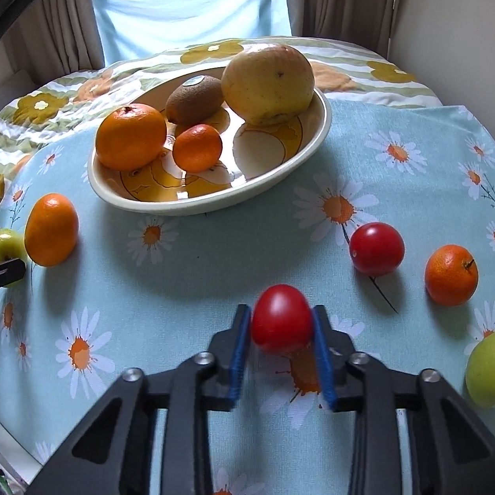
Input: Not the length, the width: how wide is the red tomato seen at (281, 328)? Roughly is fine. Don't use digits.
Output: twenty-eight millimetres
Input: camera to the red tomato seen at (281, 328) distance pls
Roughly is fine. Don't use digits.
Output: one hundred two millimetres
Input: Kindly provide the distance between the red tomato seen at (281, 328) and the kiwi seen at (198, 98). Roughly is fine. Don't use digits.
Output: one hundred eighty-nine millimetres
